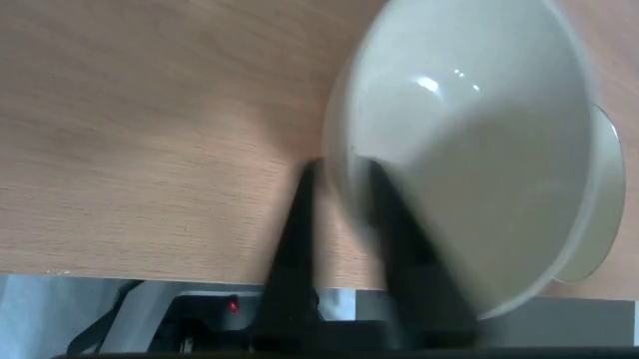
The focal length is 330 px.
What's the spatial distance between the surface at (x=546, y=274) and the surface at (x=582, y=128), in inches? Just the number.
2.7

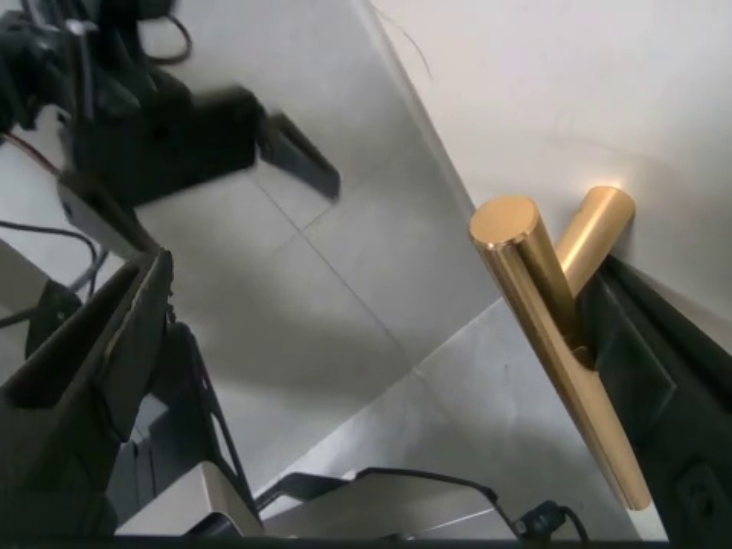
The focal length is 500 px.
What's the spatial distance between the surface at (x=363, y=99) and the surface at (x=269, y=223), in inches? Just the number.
7.2

